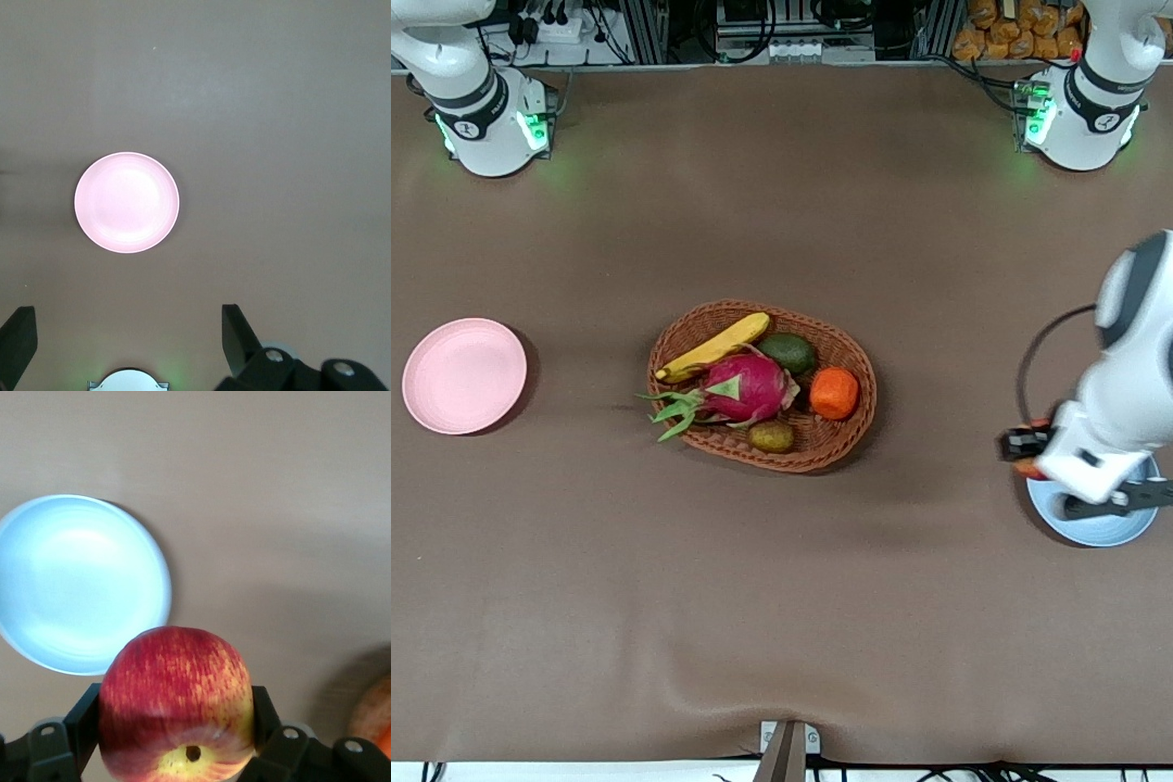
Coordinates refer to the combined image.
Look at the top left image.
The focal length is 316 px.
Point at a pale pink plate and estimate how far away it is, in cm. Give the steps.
Position in the image: (128, 203)
Opposite edges: (74, 202), (179, 202)
Span in the image = 179 - 74 = 105 px
True span ≈ 19.9 cm
Distance = focal length * true span / span in the image = 316 * 19.9 / 105 = 59.9 cm
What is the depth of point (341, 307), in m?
0.700
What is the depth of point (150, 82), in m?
0.572
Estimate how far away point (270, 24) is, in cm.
56.1
